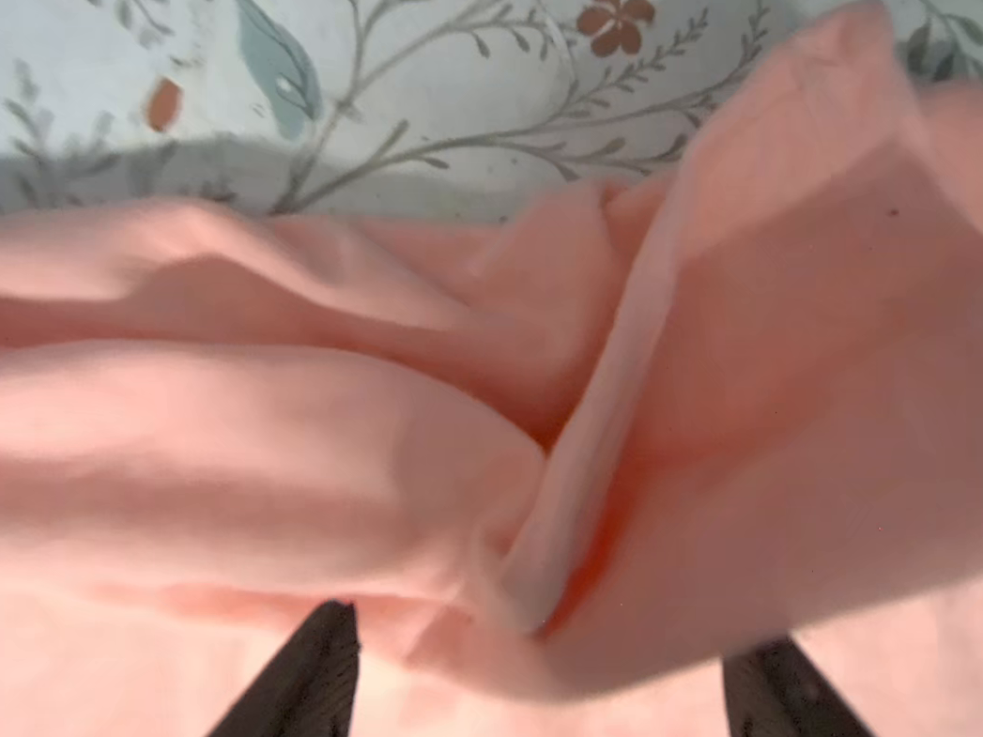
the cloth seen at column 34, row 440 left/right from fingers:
81 mm to the left
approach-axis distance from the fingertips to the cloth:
19 mm
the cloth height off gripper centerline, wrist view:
19 mm up
